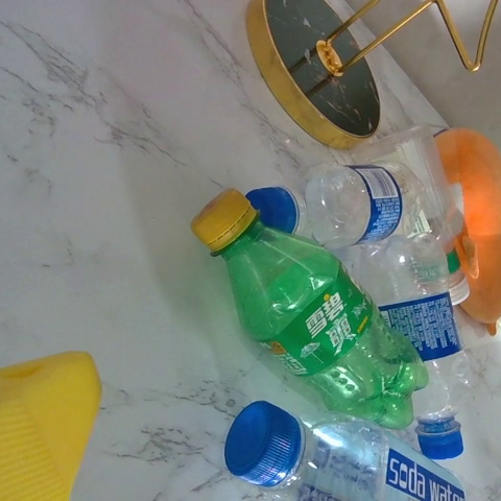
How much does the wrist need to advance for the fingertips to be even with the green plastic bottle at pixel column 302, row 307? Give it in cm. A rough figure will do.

9 cm

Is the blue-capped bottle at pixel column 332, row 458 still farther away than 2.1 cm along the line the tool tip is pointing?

yep

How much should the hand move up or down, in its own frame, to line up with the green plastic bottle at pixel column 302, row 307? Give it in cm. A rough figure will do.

5 cm down

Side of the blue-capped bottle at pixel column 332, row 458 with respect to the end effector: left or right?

right

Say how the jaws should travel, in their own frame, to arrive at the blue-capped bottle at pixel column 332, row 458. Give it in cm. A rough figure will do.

1 cm right, 10 cm down and 5 cm forward

